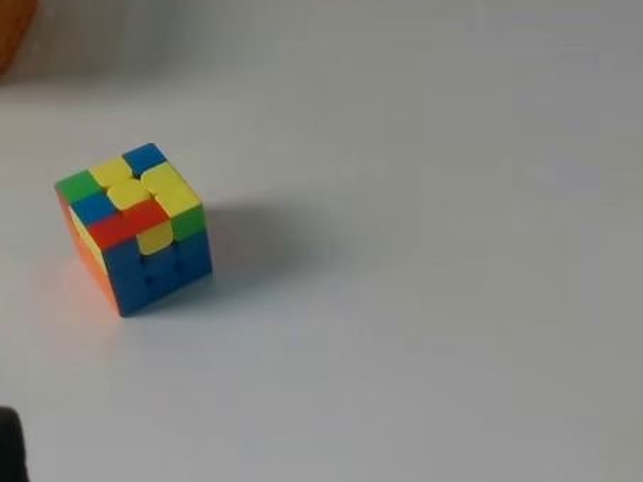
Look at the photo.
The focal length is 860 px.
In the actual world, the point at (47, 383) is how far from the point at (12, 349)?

Around 2.9 cm.

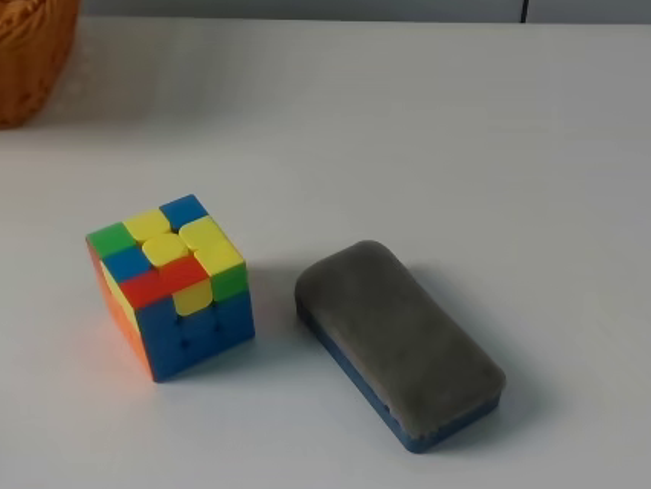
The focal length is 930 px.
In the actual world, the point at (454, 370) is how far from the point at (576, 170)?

Around 19.1 cm.

